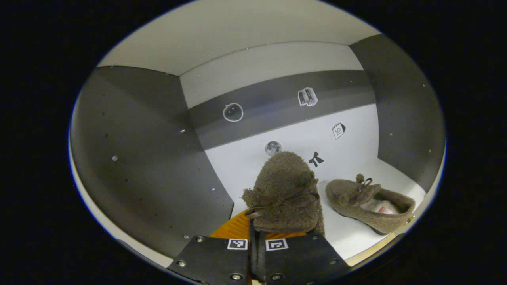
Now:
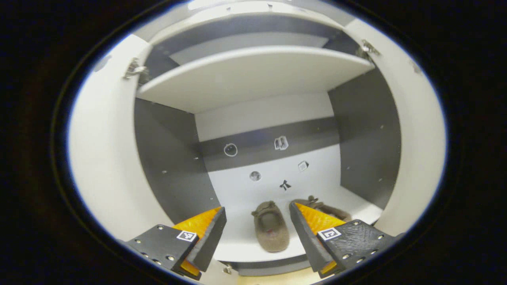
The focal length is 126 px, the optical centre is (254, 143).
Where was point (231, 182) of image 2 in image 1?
[240, 162]
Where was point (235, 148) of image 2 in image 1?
[240, 109]
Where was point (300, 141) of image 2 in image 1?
[332, 95]
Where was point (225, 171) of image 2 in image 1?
[230, 146]
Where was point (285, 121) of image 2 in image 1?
[308, 67]
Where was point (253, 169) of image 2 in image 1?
[269, 138]
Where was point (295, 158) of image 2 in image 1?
[327, 119]
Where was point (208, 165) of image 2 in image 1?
[203, 140]
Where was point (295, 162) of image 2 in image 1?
[328, 124]
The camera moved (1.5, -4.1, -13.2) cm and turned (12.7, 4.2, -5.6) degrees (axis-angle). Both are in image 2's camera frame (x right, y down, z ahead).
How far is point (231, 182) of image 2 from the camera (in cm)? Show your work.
In image 1: (240, 162)
Lens distortion: too large to triangulate
Depth ≈ 36.4 cm
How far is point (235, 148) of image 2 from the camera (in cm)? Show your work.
In image 1: (240, 109)
Lens distortion: too large to triangulate
Depth ≈ 36.3 cm
